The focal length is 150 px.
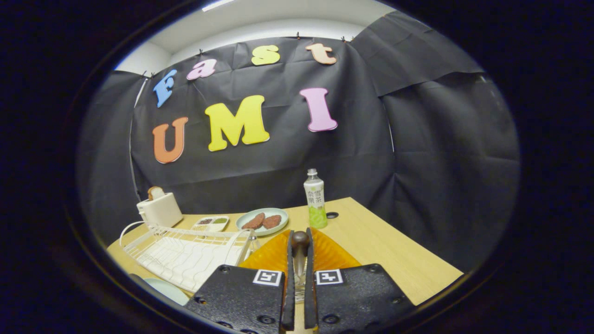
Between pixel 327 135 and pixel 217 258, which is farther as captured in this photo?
pixel 327 135

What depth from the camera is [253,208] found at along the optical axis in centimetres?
75.4

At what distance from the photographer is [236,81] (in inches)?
26.50

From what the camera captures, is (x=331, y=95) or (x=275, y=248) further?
(x=331, y=95)

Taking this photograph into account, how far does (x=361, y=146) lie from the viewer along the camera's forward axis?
802 mm

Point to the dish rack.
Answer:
(185, 253)

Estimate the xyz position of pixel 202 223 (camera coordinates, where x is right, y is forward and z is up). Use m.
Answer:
(-0.430, 0.504, -0.262)

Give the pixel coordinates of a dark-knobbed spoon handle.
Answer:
[300,241]

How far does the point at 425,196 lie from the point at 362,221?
0.482 metres

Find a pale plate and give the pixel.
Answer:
(163,287)

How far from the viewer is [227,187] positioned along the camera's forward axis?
722 millimetres

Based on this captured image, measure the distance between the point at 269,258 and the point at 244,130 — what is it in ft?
2.485

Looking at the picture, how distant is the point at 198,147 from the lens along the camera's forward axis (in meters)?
0.673

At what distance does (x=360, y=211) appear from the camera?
0.525 m

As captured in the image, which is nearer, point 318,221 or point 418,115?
point 318,221

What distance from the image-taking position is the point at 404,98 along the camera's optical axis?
22.33 inches

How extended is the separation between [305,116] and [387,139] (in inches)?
20.49

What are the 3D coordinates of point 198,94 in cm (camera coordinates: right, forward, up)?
(-62.7, 63.0, 53.5)

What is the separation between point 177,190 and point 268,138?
67.3cm

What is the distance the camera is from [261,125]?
72.9 cm

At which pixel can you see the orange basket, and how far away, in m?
[274, 254], 0.092 m
